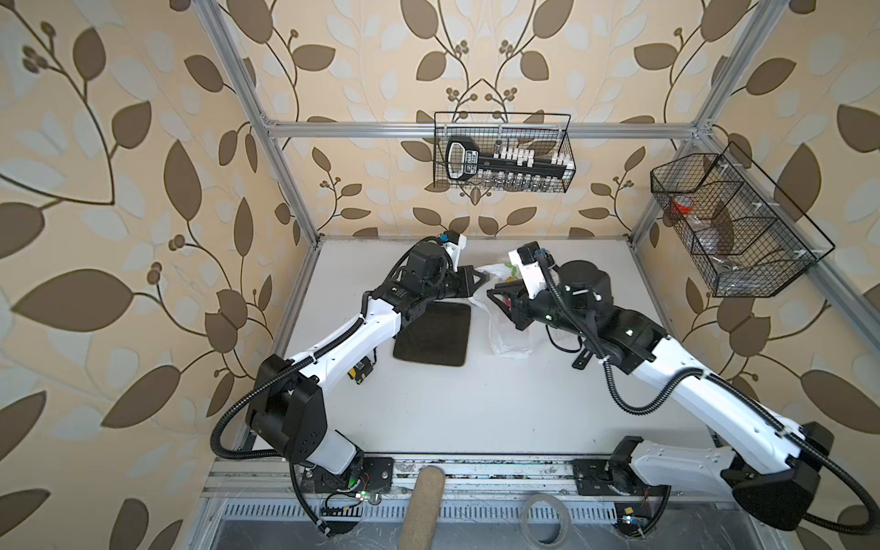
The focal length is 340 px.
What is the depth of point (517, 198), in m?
1.140
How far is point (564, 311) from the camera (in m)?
0.453
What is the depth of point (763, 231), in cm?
70.8
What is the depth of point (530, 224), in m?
1.224
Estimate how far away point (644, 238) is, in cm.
122.6
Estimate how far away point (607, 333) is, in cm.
49.0
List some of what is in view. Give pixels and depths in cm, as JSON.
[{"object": "red item in basket", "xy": [681, 204], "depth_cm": 89.5}, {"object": "side wire basket", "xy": [749, 239], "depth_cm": 73.8}]
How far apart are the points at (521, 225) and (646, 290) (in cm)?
46.3
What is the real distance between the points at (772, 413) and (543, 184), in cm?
64.8
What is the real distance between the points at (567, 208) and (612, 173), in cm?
17.5
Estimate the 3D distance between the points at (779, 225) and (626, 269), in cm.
50.3
